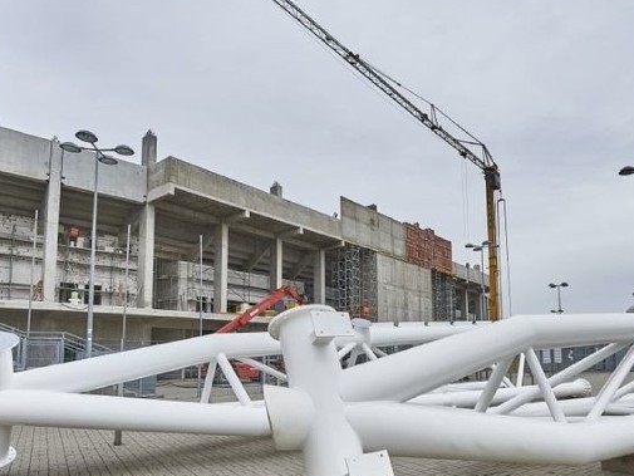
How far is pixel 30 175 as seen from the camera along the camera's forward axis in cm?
3400

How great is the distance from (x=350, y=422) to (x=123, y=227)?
4008 centimetres

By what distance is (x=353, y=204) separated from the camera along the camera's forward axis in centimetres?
5210

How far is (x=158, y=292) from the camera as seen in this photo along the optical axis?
4749cm

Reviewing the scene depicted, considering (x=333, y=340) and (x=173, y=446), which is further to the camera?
(x=173, y=446)

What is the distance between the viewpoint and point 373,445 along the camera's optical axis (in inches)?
173

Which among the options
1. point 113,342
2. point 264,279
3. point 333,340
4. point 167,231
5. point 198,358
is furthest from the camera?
point 264,279

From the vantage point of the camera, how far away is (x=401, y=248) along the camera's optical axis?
188ft

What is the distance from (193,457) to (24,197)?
1258 inches

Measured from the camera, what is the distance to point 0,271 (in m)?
38.4

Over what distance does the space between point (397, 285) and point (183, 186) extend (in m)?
26.1

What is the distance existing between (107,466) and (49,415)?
2.70m

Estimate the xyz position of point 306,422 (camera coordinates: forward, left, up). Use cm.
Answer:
(427, 6, -142)

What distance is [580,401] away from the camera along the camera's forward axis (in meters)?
8.93

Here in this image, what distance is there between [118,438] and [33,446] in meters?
1.47

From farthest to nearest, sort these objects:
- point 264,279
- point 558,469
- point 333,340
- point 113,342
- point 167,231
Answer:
1. point 264,279
2. point 167,231
3. point 113,342
4. point 558,469
5. point 333,340

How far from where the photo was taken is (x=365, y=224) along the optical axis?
174 ft

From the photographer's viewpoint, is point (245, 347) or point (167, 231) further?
point (167, 231)

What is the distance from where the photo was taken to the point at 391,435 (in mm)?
4411

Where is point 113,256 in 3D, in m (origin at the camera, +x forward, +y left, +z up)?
(42.04, 14.10, -1.38)

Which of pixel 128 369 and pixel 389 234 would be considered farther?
pixel 389 234

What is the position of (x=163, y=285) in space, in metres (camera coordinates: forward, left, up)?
(46.91, 11.98, -3.89)

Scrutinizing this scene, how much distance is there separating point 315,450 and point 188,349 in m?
4.90
